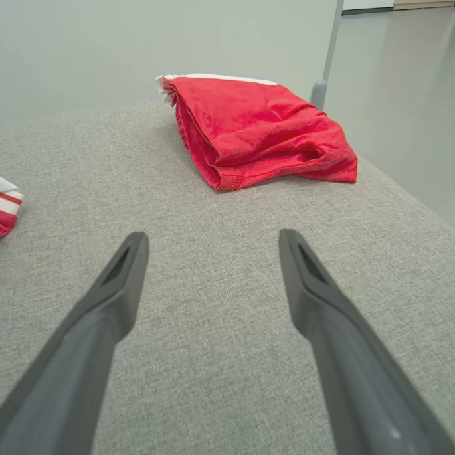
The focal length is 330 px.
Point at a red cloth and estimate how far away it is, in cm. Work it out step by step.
Pixel: (258, 135)
Endpoints: (180, 133), (341, 129)
Apparent span = √((341 − 180)² + (133 − 129)²) = 161 px
Real span ≈ 14.5 cm
Distance = focal length × real span / apparent span = 330 × 14.5 / 161 = 29.7 cm
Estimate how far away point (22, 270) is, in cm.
20.6
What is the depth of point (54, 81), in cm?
66.0
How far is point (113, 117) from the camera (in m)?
0.392
